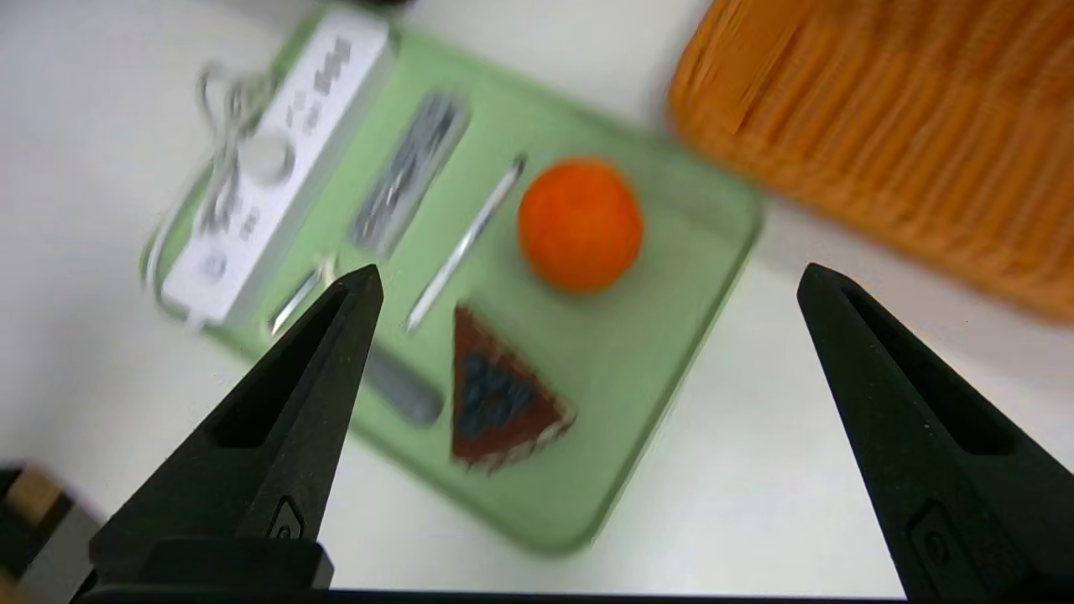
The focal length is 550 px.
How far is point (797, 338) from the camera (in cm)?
33.8
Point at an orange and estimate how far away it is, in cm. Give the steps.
Location: (580, 216)
Endpoints: (534, 180), (625, 271)
Apparent size = √((625 − 534)² + (271 − 180)²) = 129 px
Physical size ≈ 7.3 cm
Depth = focal length × physical size / apparent size = 550 × 7.3 / 129 = 31.1 cm
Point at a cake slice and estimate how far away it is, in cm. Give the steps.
Location: (508, 416)
Endpoints: (453, 427), (520, 359)
Apparent size = √((520 − 453)² + (427 − 359)²) = 95 px
Physical size ≈ 5.3 cm
Depth = focal length × physical size / apparent size = 550 × 5.3 / 95 = 30.7 cm
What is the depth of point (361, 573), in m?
0.333
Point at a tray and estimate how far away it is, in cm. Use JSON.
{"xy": [609, 345], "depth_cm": 34.9}
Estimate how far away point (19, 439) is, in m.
0.370
